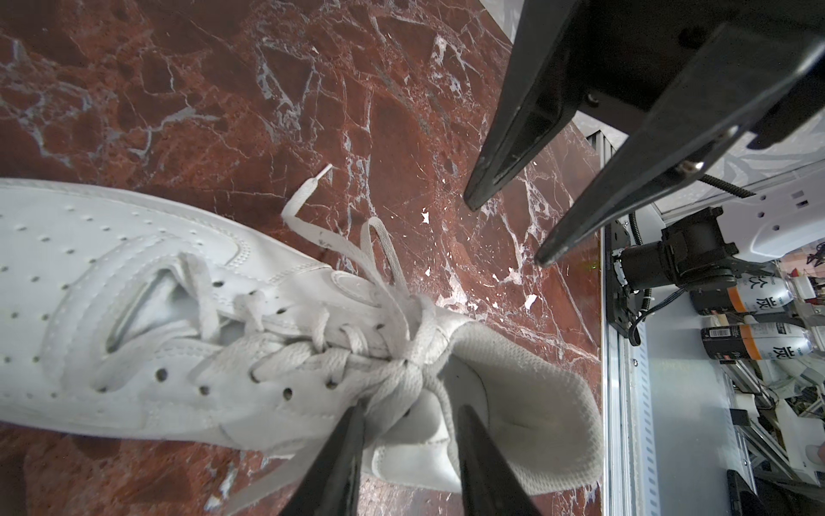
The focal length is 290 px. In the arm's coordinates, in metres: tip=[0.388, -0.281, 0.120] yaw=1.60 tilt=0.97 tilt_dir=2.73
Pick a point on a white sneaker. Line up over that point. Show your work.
White sneaker: at (176, 328)
Spot straight below the gripper: (402, 423)
Offset right in the picture: about -0.070 m
Offset up in the picture: about 0.028 m
Picture right, in the arm's axes = (cos(yaw), sin(yaw)) = (cos(1.60), sin(1.60)) = (-0.029, 1.000)
Picture up, in the arm's axes = (-sin(yaw), cos(yaw)) = (-1.000, -0.029)
Move = offset right * picture right + offset up * picture up = -0.070 * (-0.029, 1.000) + 0.028 * (-1.000, -0.029) = (-0.026, -0.071) m
Target = tip + move = (0.388, -0.281) + (-0.026, -0.071) = (0.362, -0.352) m
Length of the move = sqrt((-0.026)^2 + (-0.071)^2) = 0.076 m
Lined up to begin with (within 0.02 m)? 0.076 >= 0.02, so no
